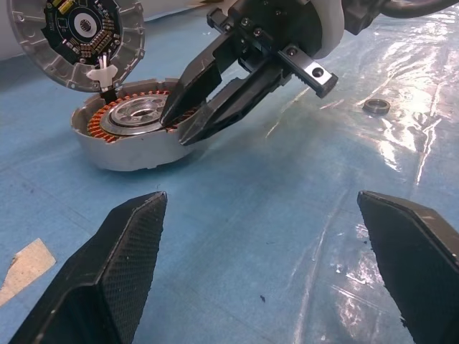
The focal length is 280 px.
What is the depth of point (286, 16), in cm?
15.6
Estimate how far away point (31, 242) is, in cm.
16.7
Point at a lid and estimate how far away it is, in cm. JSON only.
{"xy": [67, 36], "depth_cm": 17.6}
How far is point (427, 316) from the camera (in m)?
0.068
